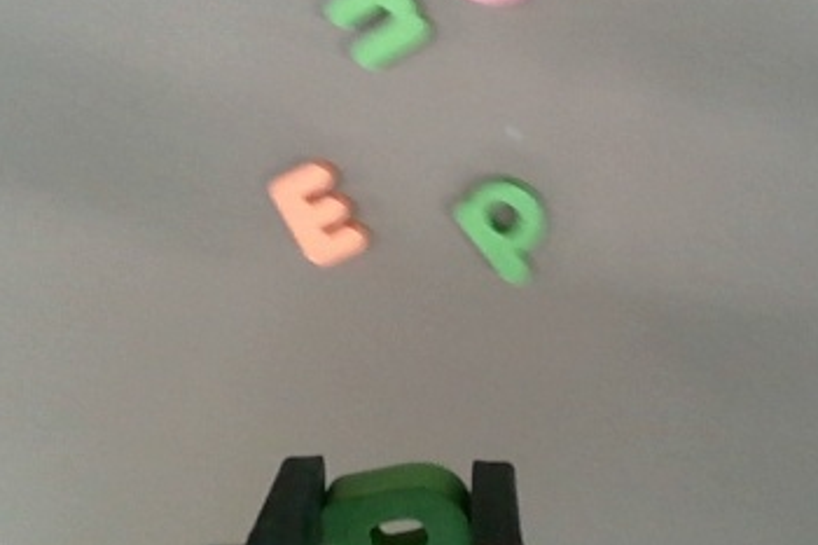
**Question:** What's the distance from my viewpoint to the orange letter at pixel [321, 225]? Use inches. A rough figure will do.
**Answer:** approximately 12 in

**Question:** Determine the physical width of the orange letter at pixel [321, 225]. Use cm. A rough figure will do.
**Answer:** approximately 2 cm

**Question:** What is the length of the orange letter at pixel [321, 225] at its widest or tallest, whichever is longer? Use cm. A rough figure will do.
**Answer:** approximately 3 cm

